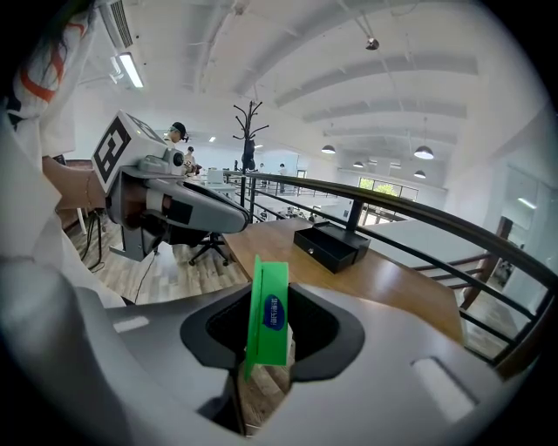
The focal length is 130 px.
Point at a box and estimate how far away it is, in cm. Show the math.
Position in the image: (336, 246)
Edges: (297, 231), (359, 259)
Apparent size = √((359 - 297)² + (259 - 231)²) = 68 px
Actual size ≈ 28.3 cm
Distance from the camera = focal length × actual size / apparent size = 130 × 28.3 / 68 = 54.1 cm
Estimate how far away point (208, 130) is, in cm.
313.2
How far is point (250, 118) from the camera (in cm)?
111.4
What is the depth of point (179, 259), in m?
1.359
